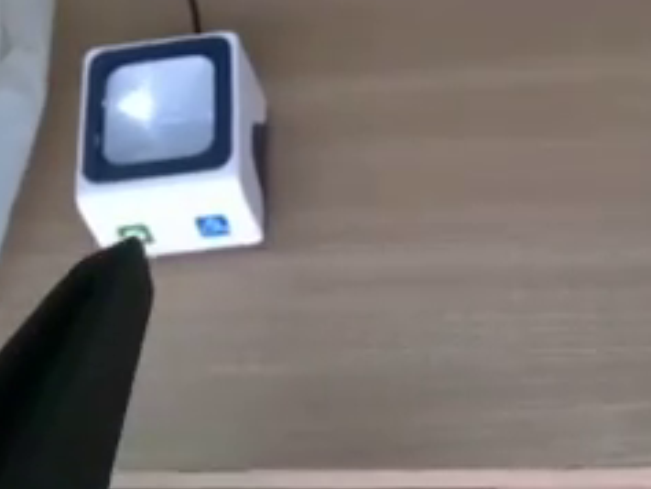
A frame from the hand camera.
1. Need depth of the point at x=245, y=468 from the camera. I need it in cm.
44.3 cm
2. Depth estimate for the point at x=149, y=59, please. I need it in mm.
522 mm
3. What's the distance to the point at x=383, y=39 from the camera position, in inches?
22.9 in
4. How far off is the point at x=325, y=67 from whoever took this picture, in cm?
57.9 cm
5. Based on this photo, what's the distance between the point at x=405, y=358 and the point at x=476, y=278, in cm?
6.0 cm
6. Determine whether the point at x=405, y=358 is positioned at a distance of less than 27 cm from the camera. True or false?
False
